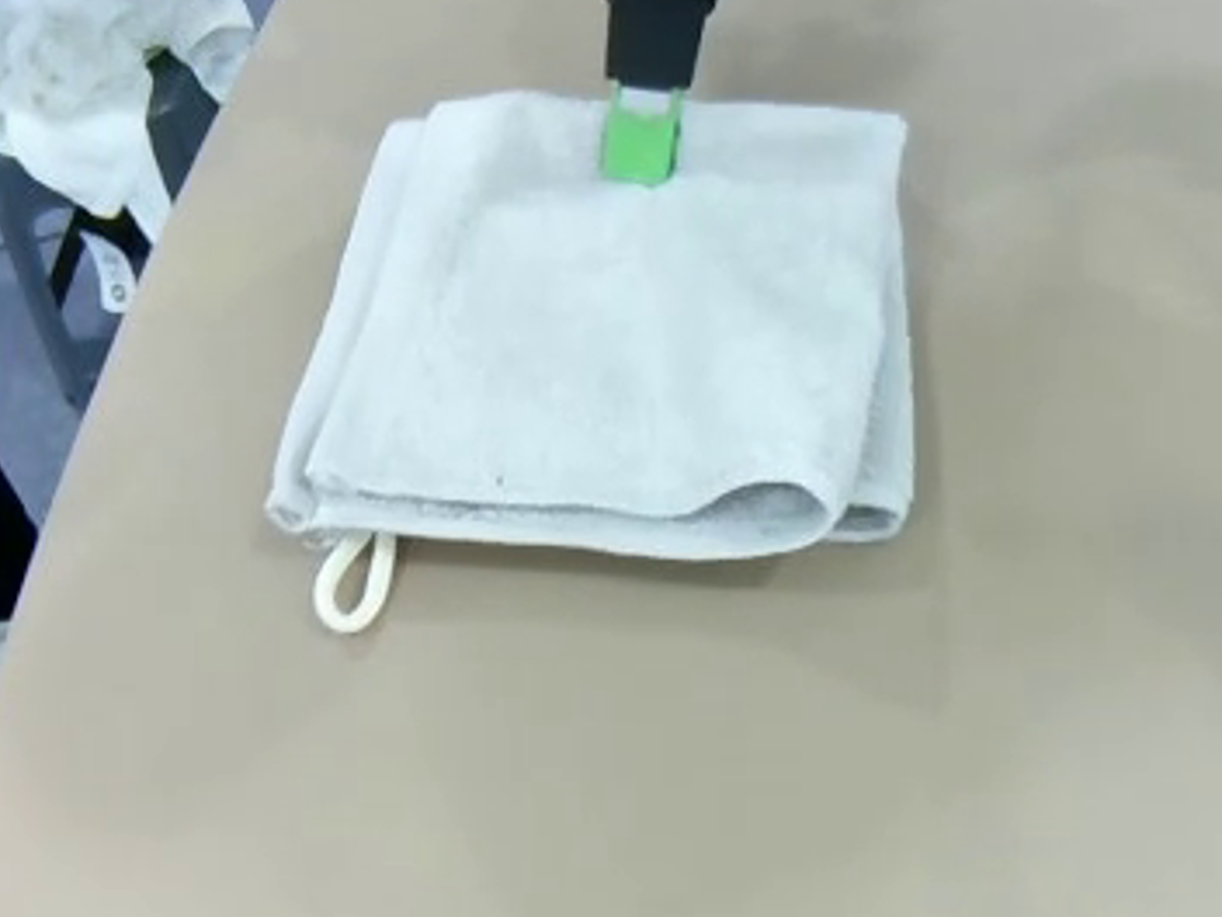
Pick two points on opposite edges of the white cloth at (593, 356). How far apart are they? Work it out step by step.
True size ≈ 18.9 cm
Opposite edges: (310, 364), (907, 348)
Size in the image = √((907 − 310)² + (364 − 348)²) = 597 px
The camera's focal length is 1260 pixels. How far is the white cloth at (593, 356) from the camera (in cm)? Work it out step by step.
Depth = focal length × true size ÷ size in the image = 1260 × 18.9 ÷ 597 = 39.9 cm
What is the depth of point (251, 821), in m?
0.32
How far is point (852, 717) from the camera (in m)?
0.33
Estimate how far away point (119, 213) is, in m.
1.24
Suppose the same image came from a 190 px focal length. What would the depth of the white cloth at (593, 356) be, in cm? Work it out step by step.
Depth = focal length × true size ÷ size in the image = 190 × 18.9 ÷ 597 = 6.0 cm
